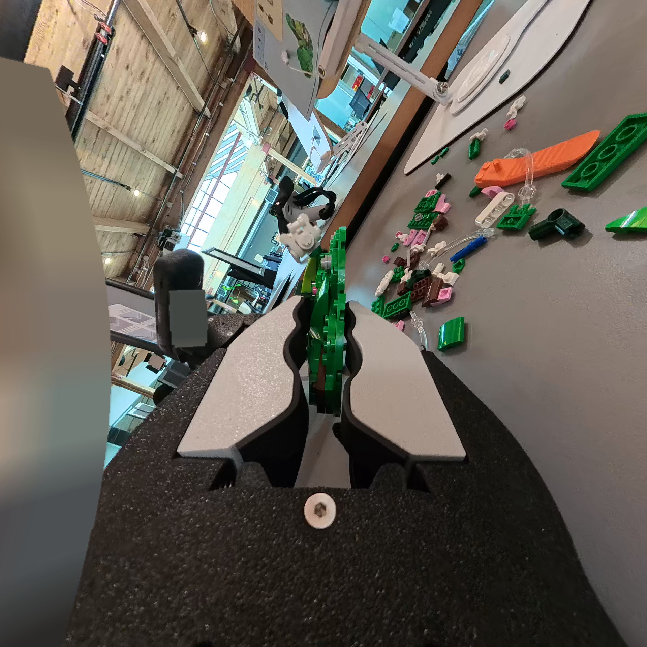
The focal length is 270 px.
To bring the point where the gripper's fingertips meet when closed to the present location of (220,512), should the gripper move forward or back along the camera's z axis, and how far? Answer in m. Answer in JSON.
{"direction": "back", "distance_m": 0.094}

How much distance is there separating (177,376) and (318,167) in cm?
163.8

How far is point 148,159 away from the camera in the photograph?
180.93 inches

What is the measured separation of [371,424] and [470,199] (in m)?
0.210

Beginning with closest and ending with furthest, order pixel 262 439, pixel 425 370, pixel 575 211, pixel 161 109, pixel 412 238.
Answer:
pixel 262 439 → pixel 425 370 → pixel 575 211 → pixel 412 238 → pixel 161 109

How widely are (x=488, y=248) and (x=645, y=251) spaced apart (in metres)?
0.074

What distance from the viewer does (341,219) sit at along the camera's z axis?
0.500 m

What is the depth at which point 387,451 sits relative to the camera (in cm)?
6.5

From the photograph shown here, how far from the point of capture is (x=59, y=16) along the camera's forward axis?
2.415 m

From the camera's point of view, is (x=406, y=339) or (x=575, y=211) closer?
(x=406, y=339)

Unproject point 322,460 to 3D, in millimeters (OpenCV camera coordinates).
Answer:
(-1, 110, 217)

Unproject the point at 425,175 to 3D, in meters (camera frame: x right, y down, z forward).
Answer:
(0.122, -0.177, 0.325)

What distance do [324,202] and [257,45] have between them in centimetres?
57.1

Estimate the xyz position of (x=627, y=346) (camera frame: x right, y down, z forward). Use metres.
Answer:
(0.096, 0.007, 0.086)

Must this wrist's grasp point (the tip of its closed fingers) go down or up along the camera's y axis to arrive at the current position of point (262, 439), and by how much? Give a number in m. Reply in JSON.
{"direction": "down", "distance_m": 0.038}

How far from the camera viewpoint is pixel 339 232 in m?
0.131

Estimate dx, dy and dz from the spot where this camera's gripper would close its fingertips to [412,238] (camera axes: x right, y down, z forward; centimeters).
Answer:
(8.7, -7.4, 12.4)

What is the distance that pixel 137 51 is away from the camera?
3.328 meters

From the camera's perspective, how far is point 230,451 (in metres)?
0.063

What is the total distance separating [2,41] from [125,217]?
13.199ft

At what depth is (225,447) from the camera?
63 mm

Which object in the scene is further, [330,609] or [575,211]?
[575,211]

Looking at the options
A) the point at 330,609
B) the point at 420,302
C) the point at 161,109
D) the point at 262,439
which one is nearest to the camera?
the point at 330,609

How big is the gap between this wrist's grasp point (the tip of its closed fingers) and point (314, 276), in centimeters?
1.7

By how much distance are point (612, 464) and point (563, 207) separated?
116 mm

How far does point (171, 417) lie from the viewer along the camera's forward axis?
0.231ft

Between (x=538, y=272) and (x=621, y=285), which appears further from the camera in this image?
(x=538, y=272)
